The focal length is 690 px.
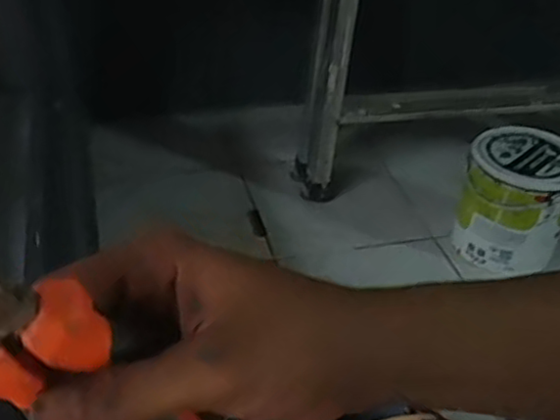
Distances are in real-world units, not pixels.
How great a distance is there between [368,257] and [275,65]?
493 millimetres

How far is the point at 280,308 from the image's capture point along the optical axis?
0.257m

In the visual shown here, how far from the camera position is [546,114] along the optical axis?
4.989ft

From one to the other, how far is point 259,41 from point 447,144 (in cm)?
47.6

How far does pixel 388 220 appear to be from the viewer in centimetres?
141.3

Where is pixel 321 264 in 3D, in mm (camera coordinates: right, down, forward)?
(78, 104, 1313)

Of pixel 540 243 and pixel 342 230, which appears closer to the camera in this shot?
pixel 540 243

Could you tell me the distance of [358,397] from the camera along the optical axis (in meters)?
0.283

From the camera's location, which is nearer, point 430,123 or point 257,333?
point 257,333

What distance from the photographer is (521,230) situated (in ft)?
3.968

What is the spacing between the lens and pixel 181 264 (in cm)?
26.1

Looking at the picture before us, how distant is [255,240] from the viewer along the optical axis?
4.285 feet

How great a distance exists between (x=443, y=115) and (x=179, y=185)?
0.567 meters

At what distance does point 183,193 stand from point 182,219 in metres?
0.066

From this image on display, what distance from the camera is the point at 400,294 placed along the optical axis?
304 millimetres

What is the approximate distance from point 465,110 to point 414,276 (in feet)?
1.287

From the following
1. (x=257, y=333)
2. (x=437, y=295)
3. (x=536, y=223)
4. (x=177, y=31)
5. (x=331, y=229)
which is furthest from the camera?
(x=177, y=31)

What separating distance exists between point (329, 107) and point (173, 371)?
112.1 centimetres

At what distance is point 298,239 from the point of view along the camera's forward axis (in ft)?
4.347

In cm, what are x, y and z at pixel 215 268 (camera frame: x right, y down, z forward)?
(-2.4, 2.2, 26.2)

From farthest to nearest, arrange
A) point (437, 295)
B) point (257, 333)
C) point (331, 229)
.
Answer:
point (331, 229)
point (437, 295)
point (257, 333)

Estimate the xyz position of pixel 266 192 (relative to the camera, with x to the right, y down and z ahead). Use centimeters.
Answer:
(-2.8, -3.6, 141.4)

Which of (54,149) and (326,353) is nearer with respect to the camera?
(326,353)
